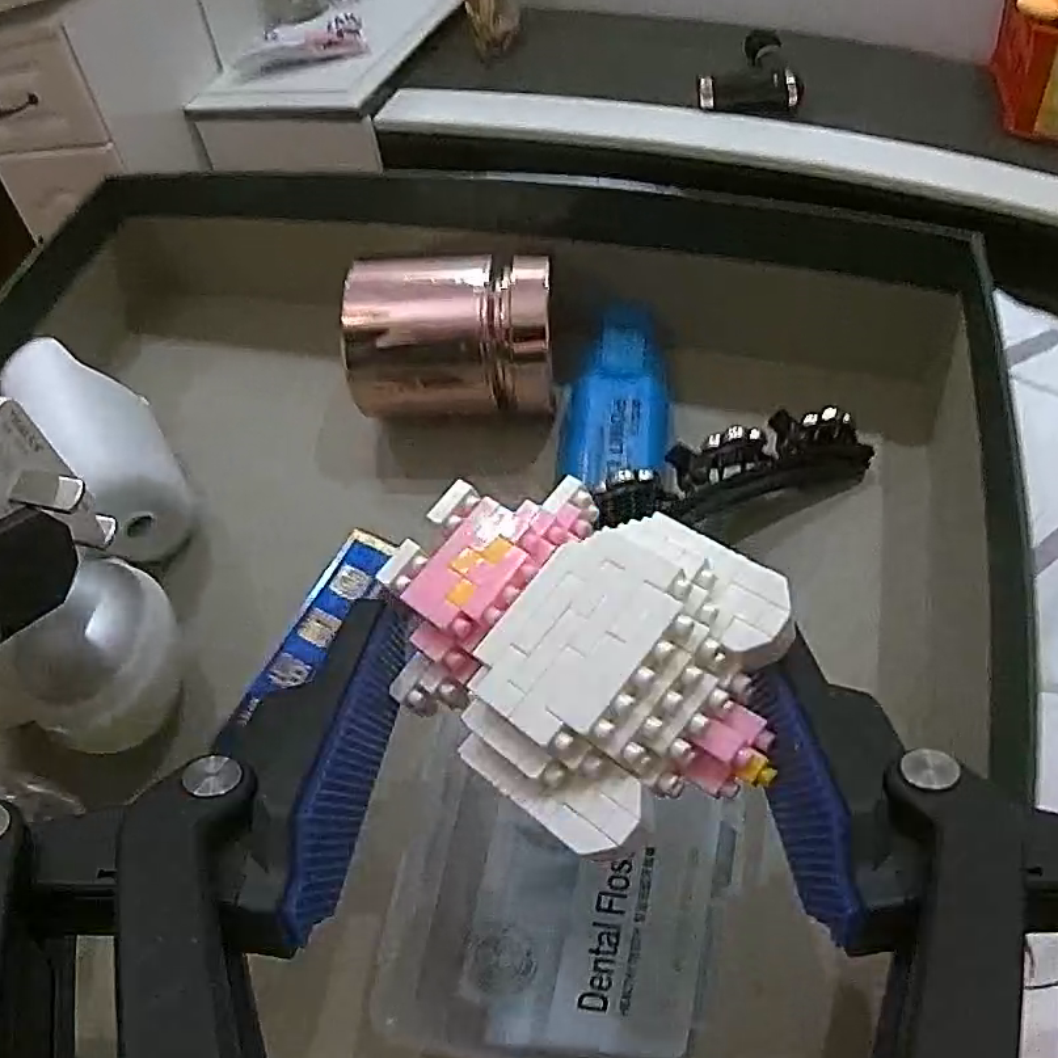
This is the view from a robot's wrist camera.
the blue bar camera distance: 21.0 centimetres
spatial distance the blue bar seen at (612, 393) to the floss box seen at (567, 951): 13.6 centimetres
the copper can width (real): 5.3 centimetres
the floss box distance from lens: 11.4 centimetres
